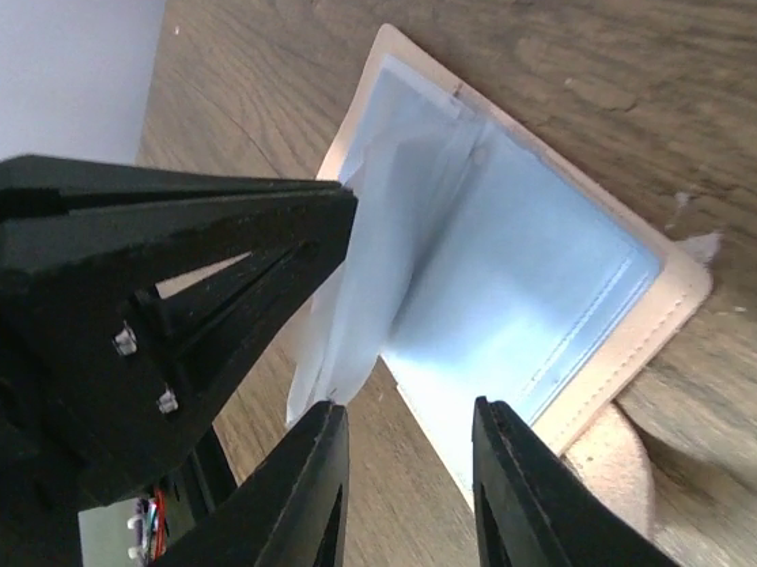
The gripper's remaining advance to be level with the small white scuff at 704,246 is 4 cm.
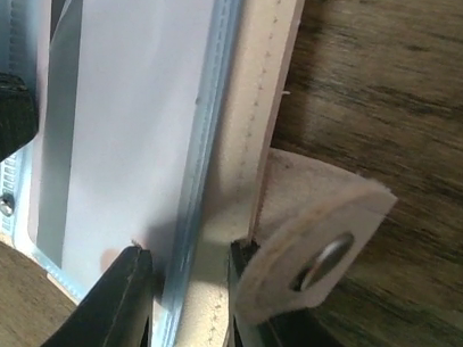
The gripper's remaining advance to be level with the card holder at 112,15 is 2 cm.
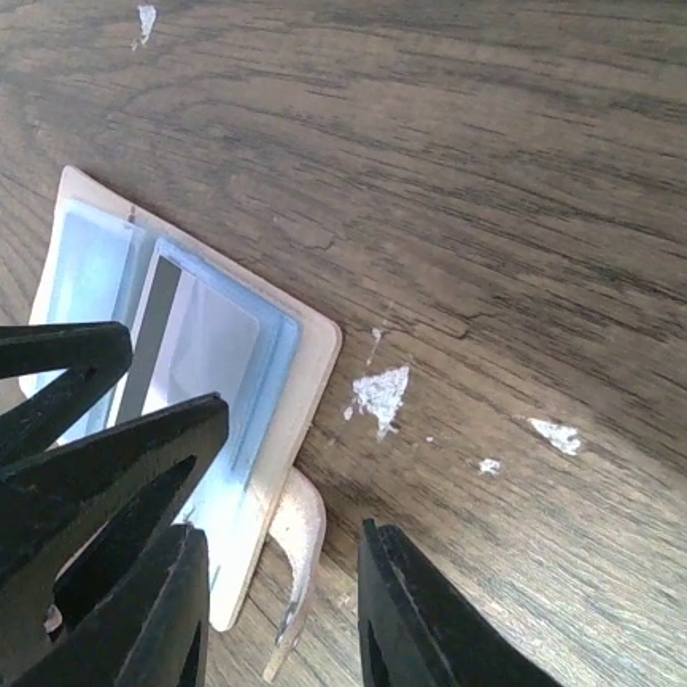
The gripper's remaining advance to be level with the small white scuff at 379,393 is 6 cm.
